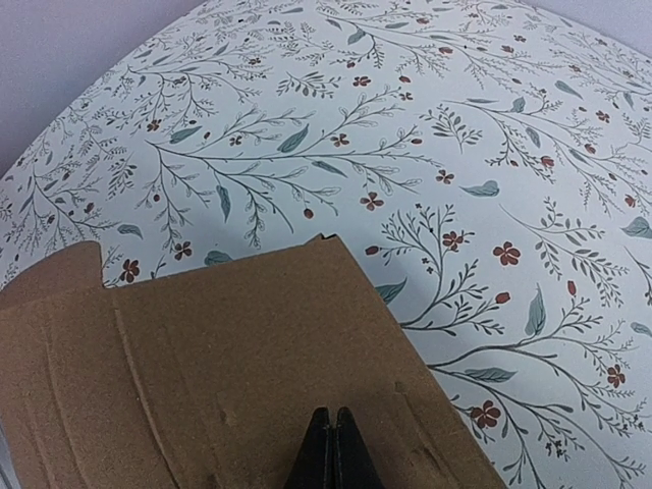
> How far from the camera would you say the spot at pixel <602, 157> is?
Seen from the camera, the spot at pixel <602, 157> lies at a depth of 21.9 cm.
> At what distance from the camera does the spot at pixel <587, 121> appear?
From the viewpoint of this photo, the spot at pixel <587, 121> is 23.9 cm away.
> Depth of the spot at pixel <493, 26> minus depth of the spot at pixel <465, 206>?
In this image, the spot at pixel <493, 26> is behind the spot at pixel <465, 206> by roughly 11.4 cm.
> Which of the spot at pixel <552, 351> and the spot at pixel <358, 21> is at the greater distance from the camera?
In terms of distance to the camera, between the spot at pixel <552, 351> and the spot at pixel <358, 21> the larger belongs to the spot at pixel <358, 21>.
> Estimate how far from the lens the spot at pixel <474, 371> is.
Relative to the camera, the spot at pixel <474, 371> sits at a depth of 16.4 cm.
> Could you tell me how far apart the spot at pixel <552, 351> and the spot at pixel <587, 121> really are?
The segment joining the spot at pixel <552, 351> and the spot at pixel <587, 121> has a length of 21.6 cm.
